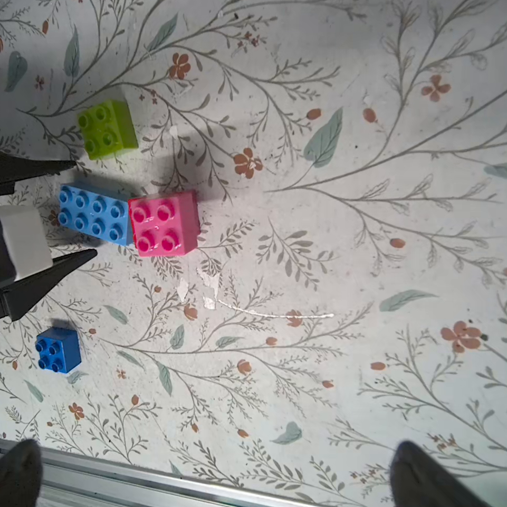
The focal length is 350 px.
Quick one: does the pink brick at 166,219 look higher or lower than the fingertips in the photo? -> higher
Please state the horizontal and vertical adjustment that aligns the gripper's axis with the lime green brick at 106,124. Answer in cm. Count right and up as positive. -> (-8.2, 5.5)
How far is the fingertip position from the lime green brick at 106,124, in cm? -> 22.0
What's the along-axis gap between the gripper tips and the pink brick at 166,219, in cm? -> 13.1
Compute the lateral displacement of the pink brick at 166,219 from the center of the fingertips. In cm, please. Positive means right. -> -3.3
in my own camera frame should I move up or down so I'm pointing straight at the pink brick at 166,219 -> up
